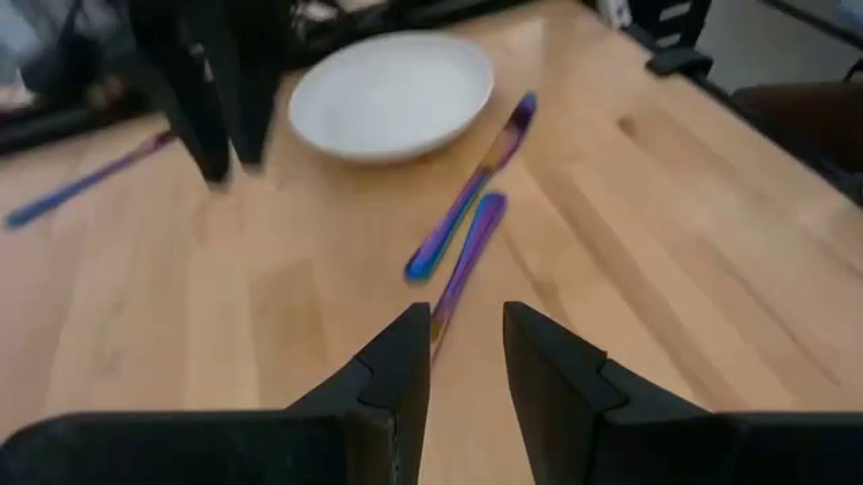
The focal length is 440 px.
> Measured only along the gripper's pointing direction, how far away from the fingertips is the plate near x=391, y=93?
Around 370 mm.
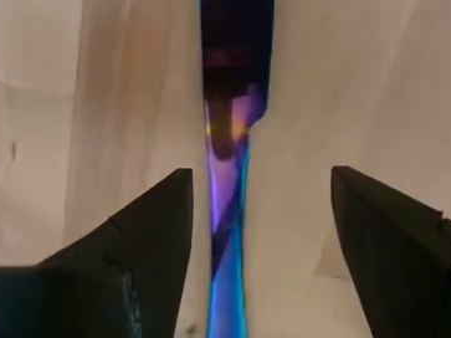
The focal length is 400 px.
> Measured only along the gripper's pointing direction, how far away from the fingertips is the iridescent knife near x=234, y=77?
Around 14 mm.
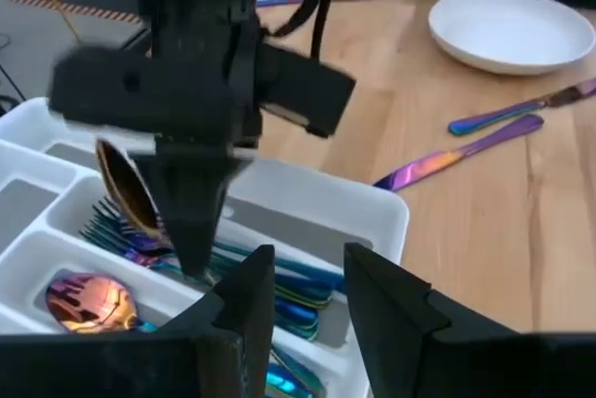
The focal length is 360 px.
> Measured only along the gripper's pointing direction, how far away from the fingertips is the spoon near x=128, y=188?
Around 109 mm.
